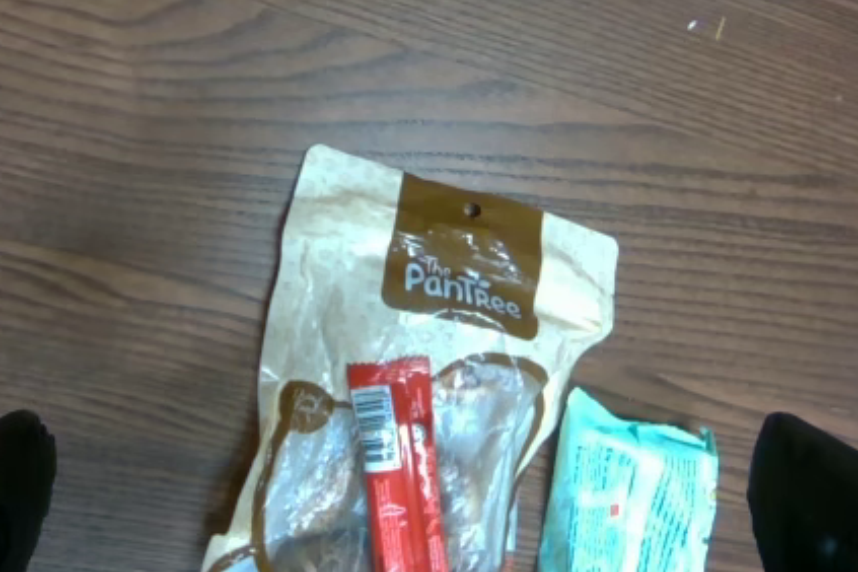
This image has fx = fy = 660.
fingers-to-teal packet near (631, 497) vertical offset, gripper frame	16.6 centimetres down
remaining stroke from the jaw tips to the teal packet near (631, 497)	13.4 centimetres
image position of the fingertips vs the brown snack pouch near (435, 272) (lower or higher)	lower
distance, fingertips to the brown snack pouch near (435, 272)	17.9 centimetres
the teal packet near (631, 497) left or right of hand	right
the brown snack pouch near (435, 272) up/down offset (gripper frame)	6.9 centimetres down
